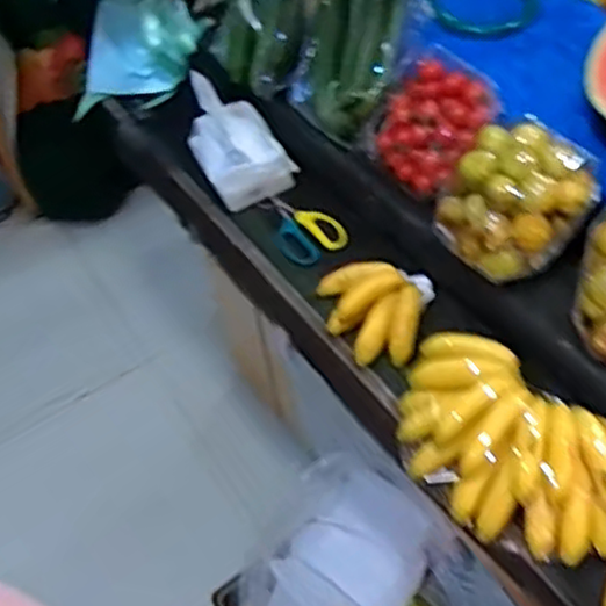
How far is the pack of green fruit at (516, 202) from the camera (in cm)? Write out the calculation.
Edges: (562, 139), (469, 267)
True size: about 16.2 cm
Apparent size = sqrt((562 - 469)^2 + (267 - 139)^2) = 158 px
Focal length: about 790 px
Distance from the camera = focal length * true size / apparent size = 790 * 16.2 / 158 = 81.0 cm
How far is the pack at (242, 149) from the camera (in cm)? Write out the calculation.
Edges: (190, 72), (279, 196)
True size: about 20.1 cm
Apparent size = sqrt((279 - 190)^2 + (196 - 72)^2) = 153 px
Distance from the camera = focal length * true size / apparent size = 790 * 20.1 / 153 = 103.8 cm
